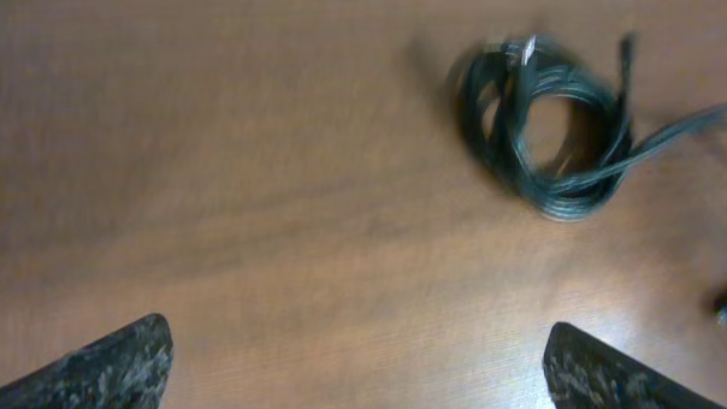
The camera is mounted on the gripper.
Let me know the depth of the surface at (482, 196).
Roughly 0.281 metres from the viewpoint.

Let me know the depth of the surface at (338, 184).
Roughly 0.267 metres from the viewpoint.

Let me know the depth of the surface at (270, 4).
Roughly 0.289 metres from the viewpoint.

Let me know the depth of the surface at (650, 170).
Roughly 0.307 metres from the viewpoint.

Let me know the depth of the surface at (129, 155).
Roughly 0.251 metres from the viewpoint.

Let me know the depth of the surface at (478, 64).
Roughly 0.290 metres from the viewpoint.

how far away is the surface at (439, 267) from the camera in this shot
I'd estimate 0.265 metres.

